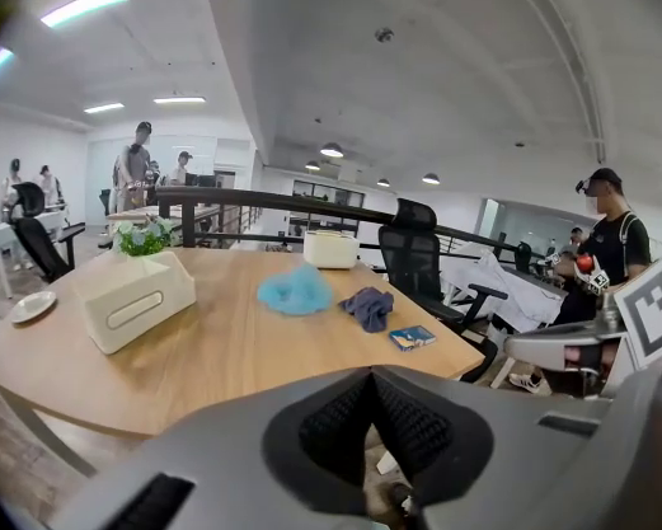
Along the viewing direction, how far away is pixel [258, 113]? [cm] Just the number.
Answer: 233.3
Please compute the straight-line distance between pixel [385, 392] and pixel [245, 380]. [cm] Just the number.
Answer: 24.8
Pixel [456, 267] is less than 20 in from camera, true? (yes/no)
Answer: No
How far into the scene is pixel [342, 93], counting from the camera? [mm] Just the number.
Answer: 2965
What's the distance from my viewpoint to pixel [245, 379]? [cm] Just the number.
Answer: 25.1
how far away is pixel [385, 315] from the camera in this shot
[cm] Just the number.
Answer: 44.9
